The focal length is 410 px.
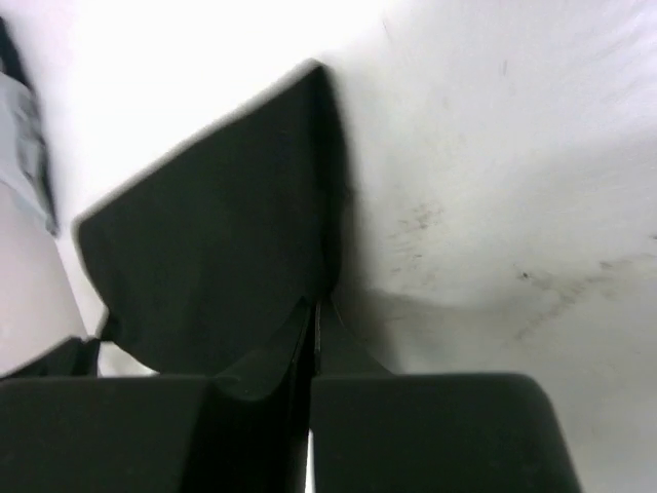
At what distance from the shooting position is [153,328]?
12.96 inches

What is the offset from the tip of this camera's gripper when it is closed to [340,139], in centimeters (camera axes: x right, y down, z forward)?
(0.9, -6.0, 0.0)

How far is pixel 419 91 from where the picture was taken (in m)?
0.12

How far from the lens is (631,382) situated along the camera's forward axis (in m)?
0.10

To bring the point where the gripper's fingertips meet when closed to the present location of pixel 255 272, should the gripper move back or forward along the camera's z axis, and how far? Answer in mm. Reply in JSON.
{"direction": "forward", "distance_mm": 51}

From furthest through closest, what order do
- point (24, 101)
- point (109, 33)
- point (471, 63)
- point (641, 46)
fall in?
point (24, 101) → point (109, 33) → point (471, 63) → point (641, 46)

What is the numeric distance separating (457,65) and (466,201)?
38 millimetres

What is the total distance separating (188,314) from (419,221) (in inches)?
7.67

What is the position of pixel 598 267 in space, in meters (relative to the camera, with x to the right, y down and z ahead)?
(0.066, 0.004, 0.098)

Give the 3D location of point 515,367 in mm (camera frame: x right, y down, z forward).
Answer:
(56, 36, 122)

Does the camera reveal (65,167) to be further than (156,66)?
Yes

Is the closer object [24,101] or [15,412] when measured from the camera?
[15,412]

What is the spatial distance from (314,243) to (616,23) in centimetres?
11.3

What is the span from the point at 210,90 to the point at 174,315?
0.537 feet

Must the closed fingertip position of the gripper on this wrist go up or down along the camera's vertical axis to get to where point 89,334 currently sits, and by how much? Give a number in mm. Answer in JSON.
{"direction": "down", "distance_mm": 125}

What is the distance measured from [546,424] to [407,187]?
0.11 m

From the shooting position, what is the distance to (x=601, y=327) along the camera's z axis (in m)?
0.10

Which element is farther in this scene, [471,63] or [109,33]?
[109,33]

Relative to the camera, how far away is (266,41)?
0.16m

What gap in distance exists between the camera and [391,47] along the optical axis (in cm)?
12.4

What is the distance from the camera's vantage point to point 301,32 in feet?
0.49

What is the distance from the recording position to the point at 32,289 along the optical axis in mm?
721

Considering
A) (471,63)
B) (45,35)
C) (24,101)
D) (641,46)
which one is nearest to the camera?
(641,46)

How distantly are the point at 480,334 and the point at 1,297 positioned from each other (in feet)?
2.75

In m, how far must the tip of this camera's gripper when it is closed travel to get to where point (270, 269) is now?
0.05

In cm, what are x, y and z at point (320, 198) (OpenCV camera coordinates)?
(-0.4, -2.0, 15.8)

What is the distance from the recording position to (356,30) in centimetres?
13.1
